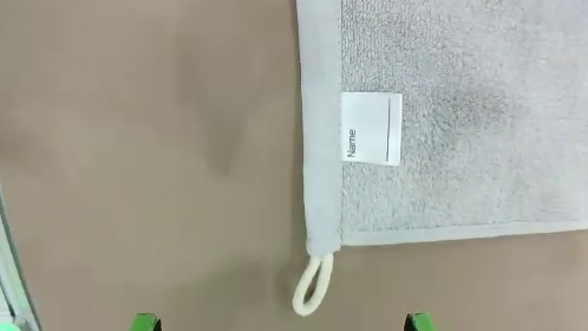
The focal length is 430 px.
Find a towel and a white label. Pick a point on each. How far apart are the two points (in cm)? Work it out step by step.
Towel: at (501, 27), depth ≈ 16.4 cm
White label: at (370, 115), depth ≈ 18.0 cm
Gap across the image ≈ 7.6 cm
Depth gap = 18.0 − 16.4 = 1.6 cm
Straight-line distance = √(gap across the image² + depth gap²) = √(7.6² + 1.6²) = 7.8 cm
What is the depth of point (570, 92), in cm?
17.6
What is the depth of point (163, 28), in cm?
16.4
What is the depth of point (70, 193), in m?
0.19
